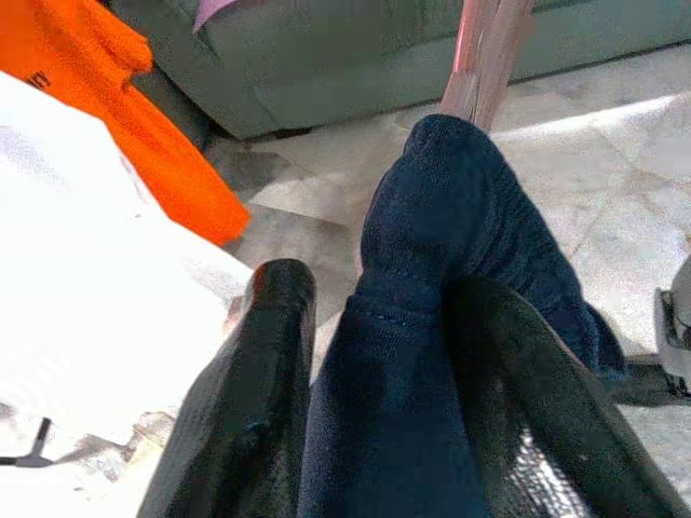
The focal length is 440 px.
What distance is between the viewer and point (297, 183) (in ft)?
3.772

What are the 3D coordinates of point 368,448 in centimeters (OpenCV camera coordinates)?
(0.4, 3.8, 8.6)

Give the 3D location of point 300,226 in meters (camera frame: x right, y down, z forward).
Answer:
(-0.116, -0.077, 1.069)

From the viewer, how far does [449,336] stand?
0.088 metres

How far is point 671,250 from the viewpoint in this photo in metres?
0.773

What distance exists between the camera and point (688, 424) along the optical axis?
62.4cm

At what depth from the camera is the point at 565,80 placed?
40.80 inches

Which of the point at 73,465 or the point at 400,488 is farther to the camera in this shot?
the point at 73,465

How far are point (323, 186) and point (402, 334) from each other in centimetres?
104.6

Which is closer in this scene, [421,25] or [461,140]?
[461,140]

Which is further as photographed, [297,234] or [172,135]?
[297,234]

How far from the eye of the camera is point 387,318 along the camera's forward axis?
90 millimetres

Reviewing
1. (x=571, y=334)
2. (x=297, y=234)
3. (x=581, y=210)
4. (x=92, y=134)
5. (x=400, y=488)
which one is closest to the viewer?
(x=400, y=488)

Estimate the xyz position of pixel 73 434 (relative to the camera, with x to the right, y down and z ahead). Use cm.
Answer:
(-63.1, 40.9, 99.3)

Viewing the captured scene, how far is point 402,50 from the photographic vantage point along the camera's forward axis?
943mm

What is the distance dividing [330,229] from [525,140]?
1.605 ft

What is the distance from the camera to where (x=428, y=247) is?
9.3 centimetres

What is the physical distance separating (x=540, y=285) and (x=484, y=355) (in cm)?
5.4

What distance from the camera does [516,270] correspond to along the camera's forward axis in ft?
0.373

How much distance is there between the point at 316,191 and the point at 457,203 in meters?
1.033

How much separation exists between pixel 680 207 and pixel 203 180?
958 millimetres

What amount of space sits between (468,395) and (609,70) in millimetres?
1198

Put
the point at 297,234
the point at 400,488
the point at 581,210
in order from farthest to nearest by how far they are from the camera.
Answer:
the point at 297,234 > the point at 581,210 > the point at 400,488
